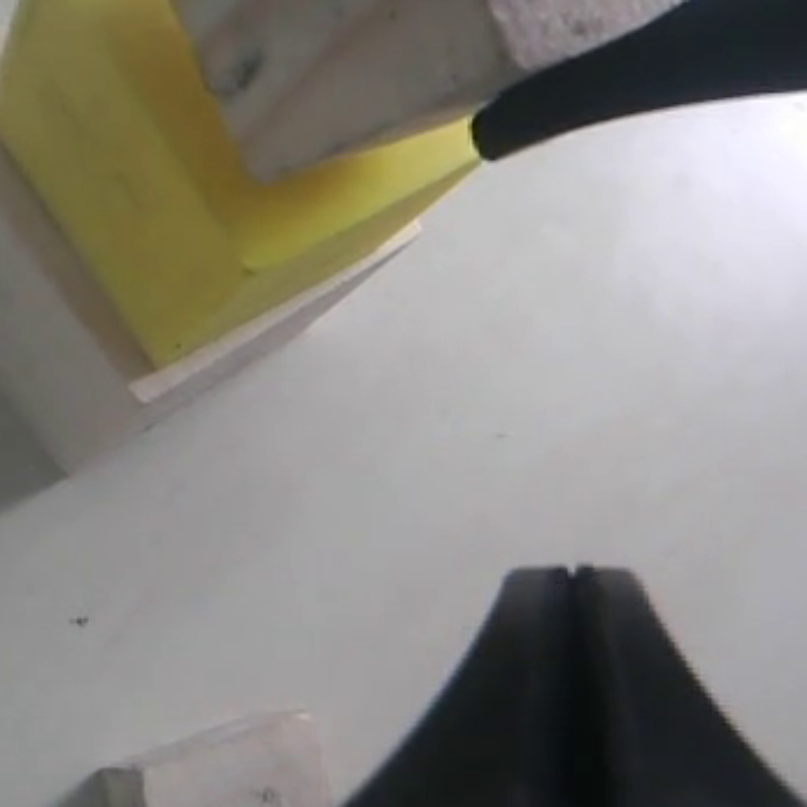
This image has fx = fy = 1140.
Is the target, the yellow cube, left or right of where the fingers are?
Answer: Left.
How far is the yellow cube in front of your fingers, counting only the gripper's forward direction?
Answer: About 8.9 cm.
